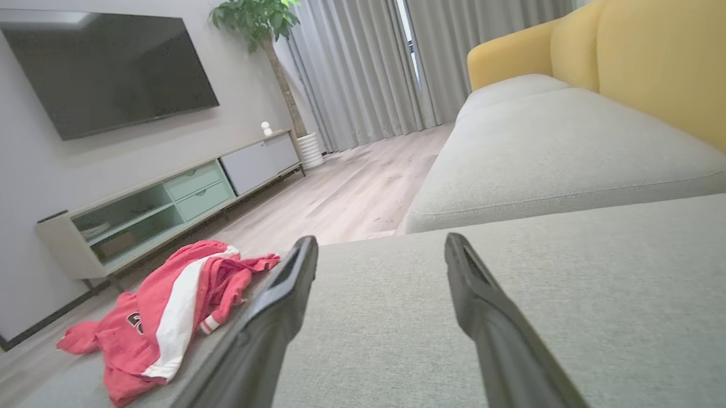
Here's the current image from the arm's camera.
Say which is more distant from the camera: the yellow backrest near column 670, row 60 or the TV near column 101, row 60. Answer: TV
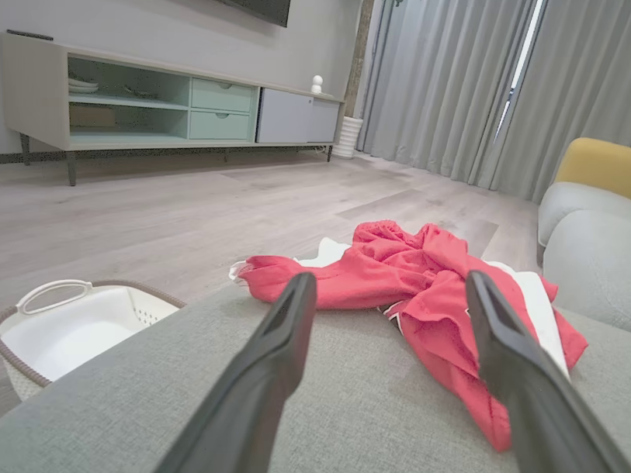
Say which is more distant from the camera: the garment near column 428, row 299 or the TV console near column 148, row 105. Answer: TV console
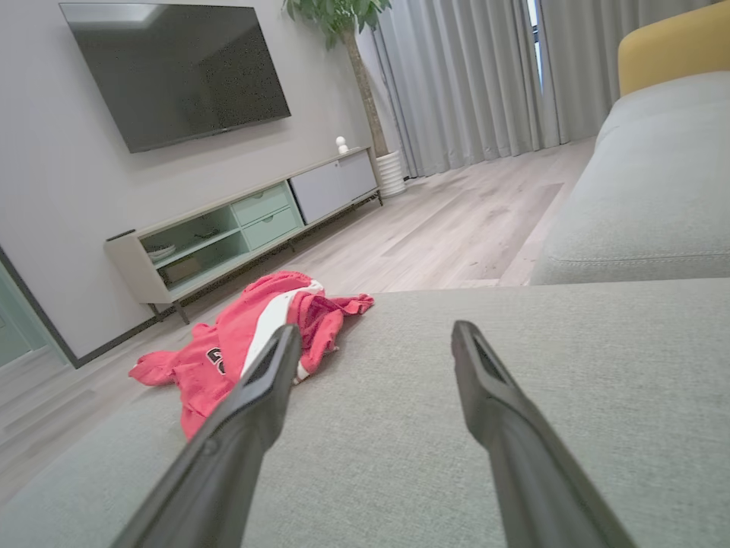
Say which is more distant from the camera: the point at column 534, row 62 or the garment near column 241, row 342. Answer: point at column 534, row 62
